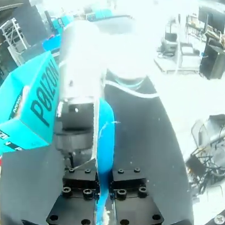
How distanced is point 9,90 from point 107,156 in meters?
0.638

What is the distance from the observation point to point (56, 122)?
0.385 meters

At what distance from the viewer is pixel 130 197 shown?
65 millimetres

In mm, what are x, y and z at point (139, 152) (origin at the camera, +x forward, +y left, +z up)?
(291, -72, -103)

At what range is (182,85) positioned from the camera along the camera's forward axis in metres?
1.420

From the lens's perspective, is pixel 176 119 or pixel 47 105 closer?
pixel 47 105

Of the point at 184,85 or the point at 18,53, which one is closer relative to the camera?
the point at 184,85

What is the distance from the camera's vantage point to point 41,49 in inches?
38.96

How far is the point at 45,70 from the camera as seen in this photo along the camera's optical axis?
379 mm

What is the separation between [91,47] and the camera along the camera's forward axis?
8.30 inches

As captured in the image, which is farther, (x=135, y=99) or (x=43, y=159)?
(x=135, y=99)

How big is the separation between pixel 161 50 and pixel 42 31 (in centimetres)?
196.2

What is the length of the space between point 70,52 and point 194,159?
42.64 inches

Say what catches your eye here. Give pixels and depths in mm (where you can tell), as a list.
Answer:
- shoebox (27, 113): 248 mm
- insole (106, 129)

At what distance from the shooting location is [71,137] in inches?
6.76

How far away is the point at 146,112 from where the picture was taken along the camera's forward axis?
36.0 centimetres

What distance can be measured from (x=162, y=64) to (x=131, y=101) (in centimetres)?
158.6

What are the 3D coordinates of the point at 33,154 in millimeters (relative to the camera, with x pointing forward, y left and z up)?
(318, 267, -143)
